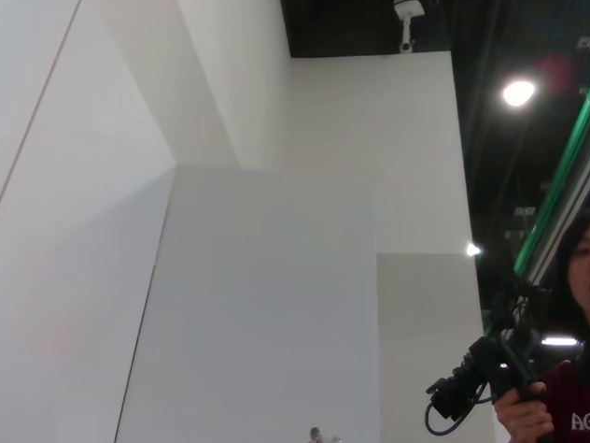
Can you tell how far the surface at (354,139) is from the camera? In m, please. Leave out the unit.
Answer:
2.39
Can you tell how far the surface at (498,221) is from the camera? In m, please. Leave out the unit.
Answer:
4.99
Can you tell how far the surface at (374,308) is from the camera? In m, please. Leave out the unit.
Answer:
0.93
Can you tell how far the surface at (490,90) is from the camera? In m, please. Leave out the unit.
Answer:
4.04
